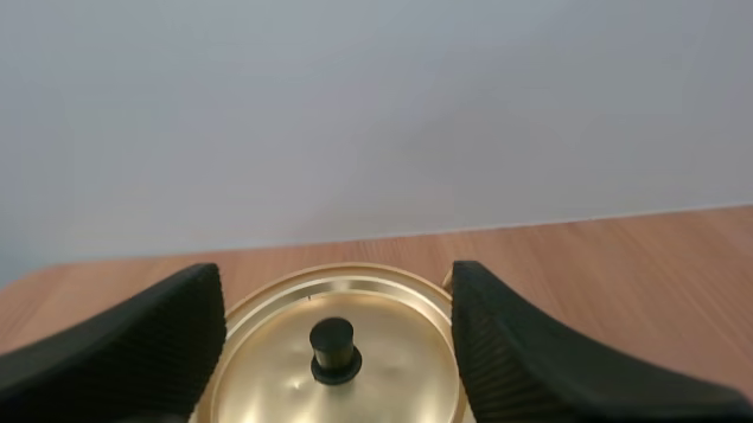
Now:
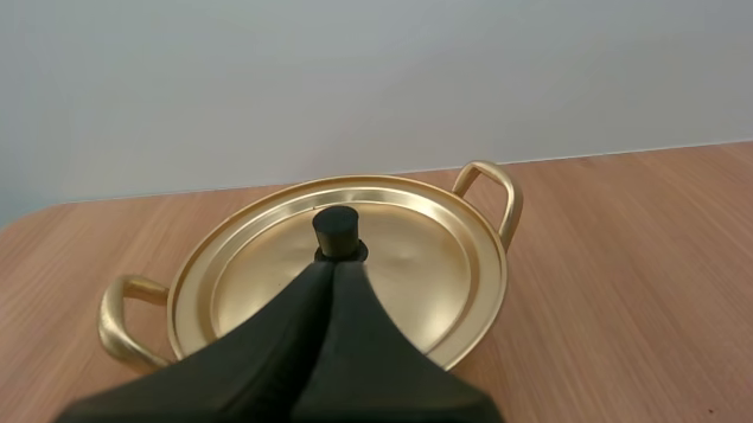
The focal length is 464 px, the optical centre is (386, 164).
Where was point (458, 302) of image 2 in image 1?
[447, 414]
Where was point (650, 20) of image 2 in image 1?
[633, 99]
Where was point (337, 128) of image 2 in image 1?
[332, 195]
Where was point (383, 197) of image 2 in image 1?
[378, 288]
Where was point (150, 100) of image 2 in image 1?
[148, 168]
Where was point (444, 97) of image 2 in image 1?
[436, 168]
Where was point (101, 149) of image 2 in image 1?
[99, 213]
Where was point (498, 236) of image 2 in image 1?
hidden
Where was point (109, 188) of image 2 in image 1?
[106, 249]
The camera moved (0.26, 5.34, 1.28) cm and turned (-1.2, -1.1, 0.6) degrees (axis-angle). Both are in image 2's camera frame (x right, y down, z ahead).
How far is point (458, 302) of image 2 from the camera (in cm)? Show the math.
Same point in image 1: (447, 414)
Lens distortion: small
Corrected for the turn = (447, 414) rotated by (1.2, 1.1, -0.6) degrees = (458, 402)
Parallax in y = 402 - 302 = 100 px
Pixels from centre = 402 - 164 = 238 px
Depth = (focal length * move down - pixels from centre * move ahead) / parallax = (464 * 5.34 - 238 * 1.28) / 100 = (2477.76 - 304.64) / 100 = 2173.12 / 100 = 21.7 cm
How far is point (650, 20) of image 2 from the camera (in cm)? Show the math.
Same point in image 1: (633, 99)
Lens distortion: small
Corrected for the turn = (633, 99) rotated by (1.2, 1.1, -0.6) degrees = (645, 86)
Parallax in y = 86 - 20 = 66 px
Pixels from centre = 86 - 164 = -78 px
Depth = (focal length * move down - pixels from centre * move ahead) / parallax = (464 * 5.34 - (-78) * 1.28) / 66 = (2477.76 - (-99.84)) / 66 = 2577.6 / 66 = 39.1 cm
